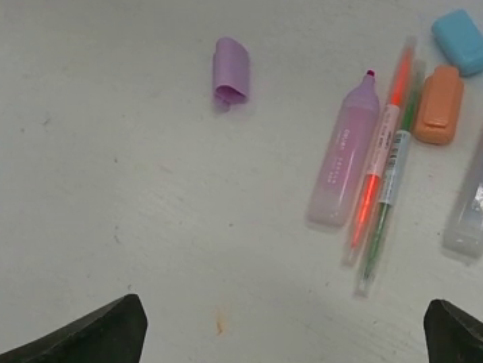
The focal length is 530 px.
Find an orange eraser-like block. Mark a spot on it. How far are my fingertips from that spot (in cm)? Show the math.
Where the fingertips would meet: at (282, 312), depth ≈ 14.9 cm
Orange eraser-like block: at (435, 123), depth ≈ 30.5 cm
Forward = object depth - fingertip depth = 30.5 - 14.9 = 15.6 cm
Right of the fingertips ≈ 8.1 cm
Down from the fingertips ≈ -9.2 cm
Distance = √(forward² + right² + down²) = √(15.6² + 8.1² + (-9.2)²) = 19.8 cm
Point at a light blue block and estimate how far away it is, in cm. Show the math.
Location: (468, 50)
Opposite edges: (444, 55), (479, 32)
Span in the image = √((479 - 444)² + (55 - 32)²) = 42 px
Physical span ≈ 2.4 cm
Depth = focal length × physical span / span in the image = 530 × 2.4 / 42 = 30.3 cm
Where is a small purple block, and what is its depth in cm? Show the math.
Location: (231, 62)
Opposite edges: (231, 38), (231, 104)
Span in the image = 104 - 38 = 66 px
Physical span ≈ 4.3 cm
Depth = focal length × physical span / span in the image = 530 × 4.3 / 66 = 34.5 cm
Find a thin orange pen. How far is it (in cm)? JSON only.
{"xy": [387, 127], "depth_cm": 31.7}
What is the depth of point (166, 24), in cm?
38.2
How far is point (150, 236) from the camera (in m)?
0.330
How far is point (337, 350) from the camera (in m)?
0.289
